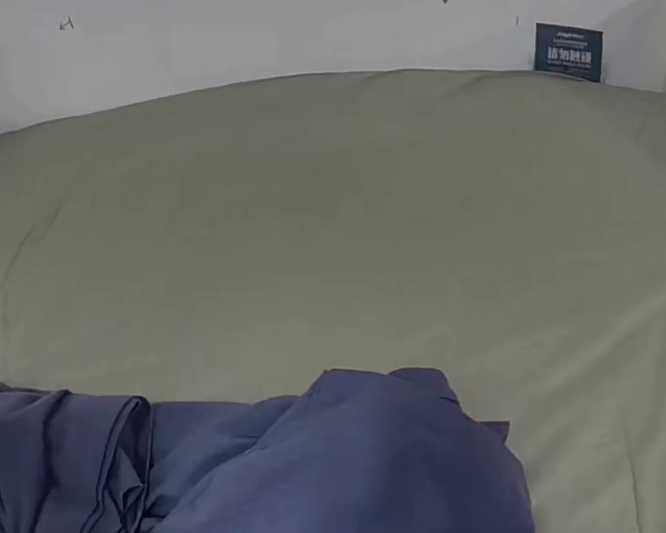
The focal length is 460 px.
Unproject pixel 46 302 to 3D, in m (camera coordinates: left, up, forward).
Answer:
(0.298, -0.026, 0.413)

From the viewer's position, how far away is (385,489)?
0.180 meters

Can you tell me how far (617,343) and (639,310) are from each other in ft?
0.166

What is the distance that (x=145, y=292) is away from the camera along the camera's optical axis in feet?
1.320

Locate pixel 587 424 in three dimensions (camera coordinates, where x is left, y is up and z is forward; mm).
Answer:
(-168, -97, 254)

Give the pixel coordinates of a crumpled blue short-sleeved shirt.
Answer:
(229,478)

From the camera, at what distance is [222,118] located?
2.673ft

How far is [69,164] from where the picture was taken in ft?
2.485

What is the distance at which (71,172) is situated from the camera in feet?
2.339

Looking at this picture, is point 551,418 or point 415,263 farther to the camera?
point 415,263

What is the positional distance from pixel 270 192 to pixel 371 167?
0.418 ft

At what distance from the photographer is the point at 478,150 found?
0.578m

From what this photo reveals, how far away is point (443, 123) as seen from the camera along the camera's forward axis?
670mm

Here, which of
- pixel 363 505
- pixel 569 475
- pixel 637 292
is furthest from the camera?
pixel 637 292

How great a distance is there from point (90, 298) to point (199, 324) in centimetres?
13.9

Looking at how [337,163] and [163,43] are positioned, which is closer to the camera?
[337,163]

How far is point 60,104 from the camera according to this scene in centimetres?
117.1

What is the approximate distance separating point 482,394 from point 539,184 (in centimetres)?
31.2

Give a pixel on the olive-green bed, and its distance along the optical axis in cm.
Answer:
[310,229], 45.3 cm
